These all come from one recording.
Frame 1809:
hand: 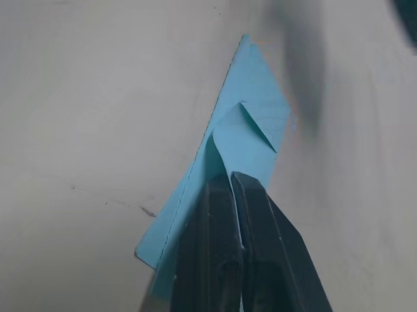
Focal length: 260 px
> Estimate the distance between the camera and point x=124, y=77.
From the lens, point x=124, y=77 is about 98 mm away.
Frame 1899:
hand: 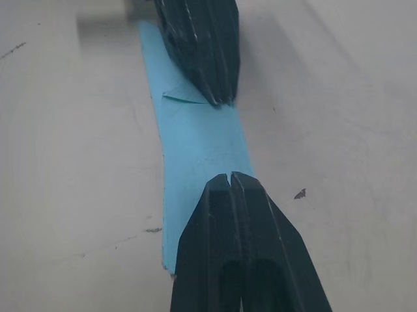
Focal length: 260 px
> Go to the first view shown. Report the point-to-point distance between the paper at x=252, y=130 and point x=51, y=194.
The real-world distance between the paper at x=252, y=130 and point x=51, y=194 is approximately 85 mm.
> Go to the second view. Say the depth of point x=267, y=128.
The distance from the camera to point x=267, y=128 comes out to 127 mm.
